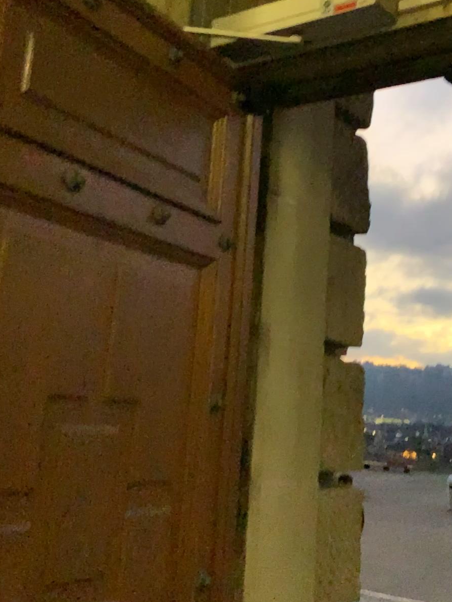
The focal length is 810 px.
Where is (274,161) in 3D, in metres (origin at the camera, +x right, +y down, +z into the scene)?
(0.18, -0.51, 2.92)

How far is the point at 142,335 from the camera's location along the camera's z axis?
230 centimetres

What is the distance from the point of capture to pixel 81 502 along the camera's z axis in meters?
2.08

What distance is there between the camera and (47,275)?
1968 millimetres

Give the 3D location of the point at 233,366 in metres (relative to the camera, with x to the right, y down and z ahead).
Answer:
(0.02, 0.21, 2.68)

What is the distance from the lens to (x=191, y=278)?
2.50 meters

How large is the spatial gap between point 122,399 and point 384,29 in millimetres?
1416

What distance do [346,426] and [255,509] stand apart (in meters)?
0.71

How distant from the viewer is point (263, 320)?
9.30 ft

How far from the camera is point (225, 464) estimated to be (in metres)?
2.63

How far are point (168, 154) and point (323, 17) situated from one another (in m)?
0.70

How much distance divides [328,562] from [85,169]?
1.90 metres

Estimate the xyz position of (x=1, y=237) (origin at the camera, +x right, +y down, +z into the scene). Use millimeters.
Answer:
(-505, -145, 1838)

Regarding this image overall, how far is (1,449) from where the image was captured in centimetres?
186

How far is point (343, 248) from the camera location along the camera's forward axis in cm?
334

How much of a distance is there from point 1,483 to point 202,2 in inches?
77.1

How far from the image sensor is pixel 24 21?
6.17 feet
